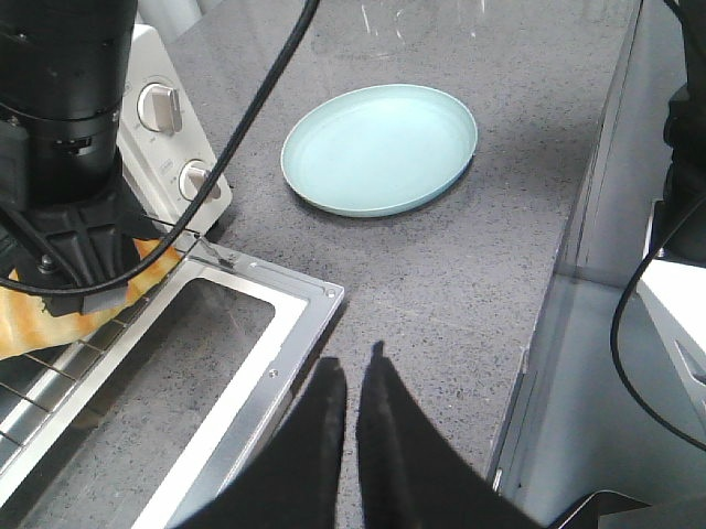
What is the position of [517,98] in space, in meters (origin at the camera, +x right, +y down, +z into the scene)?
(0.179, -0.157, 0.596)

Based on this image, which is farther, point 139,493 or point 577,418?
point 577,418

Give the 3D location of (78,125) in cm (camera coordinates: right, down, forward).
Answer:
(-11.6, -4.9, 23.1)

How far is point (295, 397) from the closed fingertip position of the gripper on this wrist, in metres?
0.303

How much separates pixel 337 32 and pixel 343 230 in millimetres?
390

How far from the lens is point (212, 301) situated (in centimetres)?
46.7

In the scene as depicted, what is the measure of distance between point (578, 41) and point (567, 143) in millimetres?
191

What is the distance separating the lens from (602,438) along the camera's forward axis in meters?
1.030

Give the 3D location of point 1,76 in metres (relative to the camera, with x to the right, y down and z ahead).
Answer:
(-0.132, -0.062, 0.206)

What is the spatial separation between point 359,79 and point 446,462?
0.648 m

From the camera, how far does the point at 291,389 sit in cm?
40.0

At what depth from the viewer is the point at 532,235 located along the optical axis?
1.526ft

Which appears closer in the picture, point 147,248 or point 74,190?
point 74,190

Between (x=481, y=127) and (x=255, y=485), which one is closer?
(x=255, y=485)

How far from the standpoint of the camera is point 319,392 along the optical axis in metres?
0.095

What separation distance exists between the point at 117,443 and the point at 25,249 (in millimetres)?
197

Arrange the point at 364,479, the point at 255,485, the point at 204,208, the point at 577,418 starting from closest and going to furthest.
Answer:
the point at 255,485, the point at 364,479, the point at 204,208, the point at 577,418

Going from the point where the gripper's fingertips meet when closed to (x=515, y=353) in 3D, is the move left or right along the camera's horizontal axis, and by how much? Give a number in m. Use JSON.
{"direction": "right", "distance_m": 0.118}

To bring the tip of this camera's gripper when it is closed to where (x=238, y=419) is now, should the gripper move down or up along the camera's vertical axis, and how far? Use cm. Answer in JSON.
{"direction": "down", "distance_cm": 8.4}

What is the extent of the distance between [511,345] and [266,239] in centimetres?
24.4

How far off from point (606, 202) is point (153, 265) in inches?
31.77

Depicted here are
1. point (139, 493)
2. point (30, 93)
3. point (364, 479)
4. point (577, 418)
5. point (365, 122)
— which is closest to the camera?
point (364, 479)

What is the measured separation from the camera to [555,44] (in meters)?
0.653

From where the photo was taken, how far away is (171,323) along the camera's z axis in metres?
0.467

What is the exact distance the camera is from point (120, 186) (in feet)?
0.947

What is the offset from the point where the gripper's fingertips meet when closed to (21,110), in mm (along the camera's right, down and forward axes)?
(-131, -85, 101)

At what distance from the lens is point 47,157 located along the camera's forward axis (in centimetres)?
23.8
